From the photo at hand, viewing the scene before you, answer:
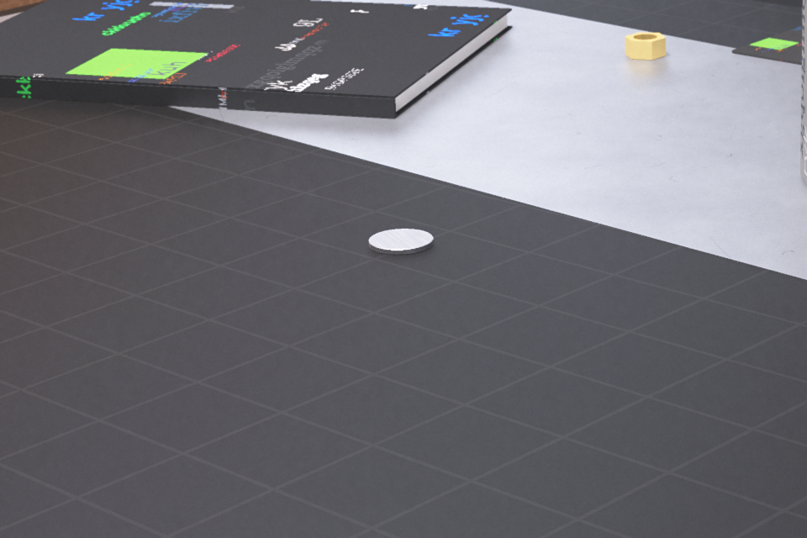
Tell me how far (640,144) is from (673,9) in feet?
0.75

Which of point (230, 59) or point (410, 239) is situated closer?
point (410, 239)

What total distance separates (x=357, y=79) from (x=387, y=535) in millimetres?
420

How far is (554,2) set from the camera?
1.15 meters

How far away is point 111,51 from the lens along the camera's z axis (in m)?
1.05

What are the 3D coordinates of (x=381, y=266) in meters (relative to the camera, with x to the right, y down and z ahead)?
(-0.008, -0.001, 0.789)

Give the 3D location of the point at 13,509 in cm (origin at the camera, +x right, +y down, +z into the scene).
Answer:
(-10.3, 6.4, 61.8)

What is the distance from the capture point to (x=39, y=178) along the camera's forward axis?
90.3cm

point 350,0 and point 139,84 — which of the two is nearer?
point 139,84

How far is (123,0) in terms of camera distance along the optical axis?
1150 mm

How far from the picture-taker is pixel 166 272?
79.2 cm

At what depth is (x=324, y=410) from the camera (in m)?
0.67

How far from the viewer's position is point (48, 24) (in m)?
1.11

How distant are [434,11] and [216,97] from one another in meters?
0.15

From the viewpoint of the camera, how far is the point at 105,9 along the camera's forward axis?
113.3 cm

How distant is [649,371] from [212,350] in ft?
0.44

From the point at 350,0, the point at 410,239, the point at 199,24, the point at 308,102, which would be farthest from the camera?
the point at 350,0
